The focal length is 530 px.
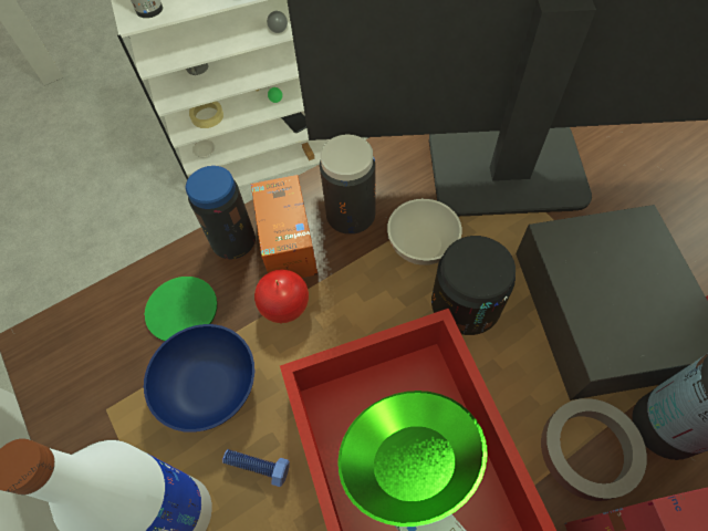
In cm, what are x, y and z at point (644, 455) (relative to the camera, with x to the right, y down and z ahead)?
(31.0, 20.3, 57.0)

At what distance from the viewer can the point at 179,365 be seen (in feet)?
2.147

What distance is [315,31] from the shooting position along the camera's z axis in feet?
1.919

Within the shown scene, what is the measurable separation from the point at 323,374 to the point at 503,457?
21.3 centimetres

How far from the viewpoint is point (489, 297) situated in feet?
1.916

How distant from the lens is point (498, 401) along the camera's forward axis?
629 millimetres

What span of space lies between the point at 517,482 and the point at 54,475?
40.5 cm

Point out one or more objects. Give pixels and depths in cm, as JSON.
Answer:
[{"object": "bowl", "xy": [423, 230], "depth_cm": 74.7}, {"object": "jar", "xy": [220, 211], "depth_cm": 64.2}]

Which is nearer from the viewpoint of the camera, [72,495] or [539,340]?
[72,495]

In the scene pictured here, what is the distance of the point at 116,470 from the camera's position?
0.398 metres

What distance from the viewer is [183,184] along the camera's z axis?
1.916 m

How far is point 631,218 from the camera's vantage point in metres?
0.664

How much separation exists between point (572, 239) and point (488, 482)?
0.992 ft

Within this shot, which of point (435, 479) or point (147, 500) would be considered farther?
point (435, 479)

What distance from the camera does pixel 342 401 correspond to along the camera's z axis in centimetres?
63.2

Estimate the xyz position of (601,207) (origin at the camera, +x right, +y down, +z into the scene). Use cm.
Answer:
(35.3, -8.3, 76.1)

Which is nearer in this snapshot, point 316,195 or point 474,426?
point 474,426

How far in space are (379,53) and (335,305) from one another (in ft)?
1.026
